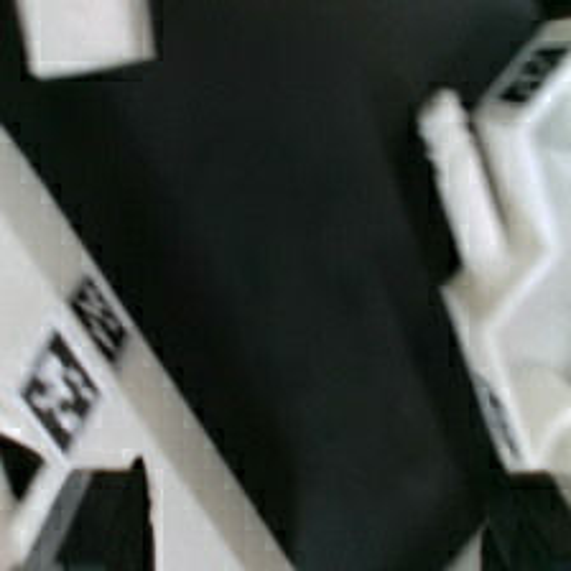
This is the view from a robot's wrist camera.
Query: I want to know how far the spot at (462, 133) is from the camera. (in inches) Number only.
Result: 6.1
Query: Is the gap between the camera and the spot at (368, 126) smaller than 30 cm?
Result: yes
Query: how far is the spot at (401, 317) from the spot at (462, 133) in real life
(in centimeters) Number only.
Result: 5.2
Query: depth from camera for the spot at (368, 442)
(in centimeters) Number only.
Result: 19.1
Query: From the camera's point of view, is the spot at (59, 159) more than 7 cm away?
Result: yes
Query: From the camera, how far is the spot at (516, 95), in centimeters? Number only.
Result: 15.6
